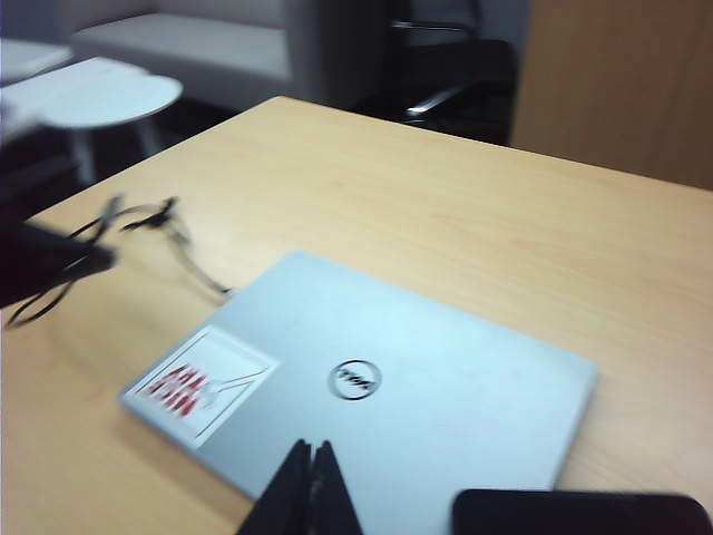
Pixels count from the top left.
<question>Q: how far are the fingertips from the phone at x=578, y=513? Give it in inches. Use a full sentence.</question>
<answer>The phone at x=578, y=513 is located 11.2 inches from the end effector's fingertips.</answer>
